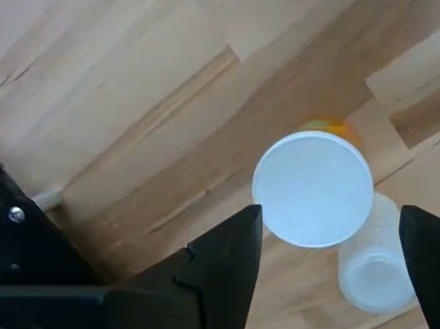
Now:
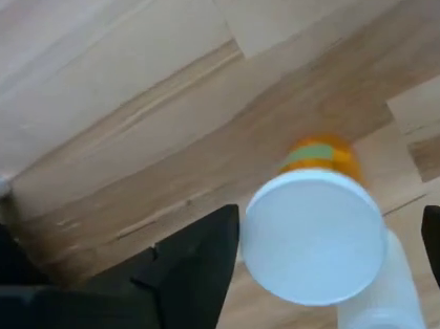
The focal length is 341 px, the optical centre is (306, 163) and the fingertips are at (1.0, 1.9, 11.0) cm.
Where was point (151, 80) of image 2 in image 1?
[165, 91]
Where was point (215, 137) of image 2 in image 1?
[224, 132]
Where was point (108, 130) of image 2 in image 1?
[136, 137]
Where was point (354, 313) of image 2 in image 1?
[352, 253]
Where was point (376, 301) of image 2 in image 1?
[369, 241]
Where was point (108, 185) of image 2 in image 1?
[140, 185]
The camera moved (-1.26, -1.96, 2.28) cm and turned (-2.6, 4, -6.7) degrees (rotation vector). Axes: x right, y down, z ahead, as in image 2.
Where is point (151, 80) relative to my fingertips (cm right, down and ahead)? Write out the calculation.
Same point in image 1: (165, 91)
Lens distortion: small
Corrected for the turn = (165, 91) rotated by (2.6, -4, 6.7) degrees = (145, 54)
Parallax in y = 54 − 80 = -26 px
Pixels from centre = 54 − 163 = -109 px
Depth = (focal length × move down − pixels from centre × move ahead) / parallax = (341 × (-1.96) − (-109) × 2.28) / (-26) = (-668.36 − (-248.52)) / (-26) = -419.84 / (-26) = 16.1 cm
Right of the camera = (x − centre x) × depth / focal length = (151 − 306) × 16.1 / 341 = -7.3 cm
Down from the camera = (y − centre y) × depth / focal length = (80 − 163) × 16.1 / 341 = -3.9 cm
From the fingertips = (right, down, depth) − fingertips = (-7.3, -3.9, 16.1) − (1.0, 1.9, 11.0) = (-8.3, -5.8, 5.1) cm
Is that point where the fingertips would close? no
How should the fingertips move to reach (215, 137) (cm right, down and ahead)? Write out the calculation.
Same point in image 1: (224, 132)
Lens distortion: small
Corrected for the turn = (224, 132) rotated by (2.6, -4, 6.7) degrees = (203, 105)
Parallax in y = 105 − 137 = -32 px
Pixels from centre = 105 − 163 = -58 px
Depth = (focal length × move down − pixels from centre × move ahead) / parallax = (341 × (-1.96) − (-58) × 2.28) / (-32) = (-668.36 − (-132.24)) / (-32) = -536.12 / (-32) = 16.8 cm
Right of the camera = (x − centre x) × depth / focal length = (215 − 306) × 16.8 / 341 = -4.5 cm
Down from the camera = (y − centre y) × depth / focal length = (137 − 163) × 16.8 / 341 = -1.3 cm
From the fingertips = (right, down, depth) − fingertips = (-4.5, -1.3, 16.8) − (1.0, 1.9, 11.0) = (-5.5, -3.2, 5.8) cm
Is that point where the fingertips would close? no
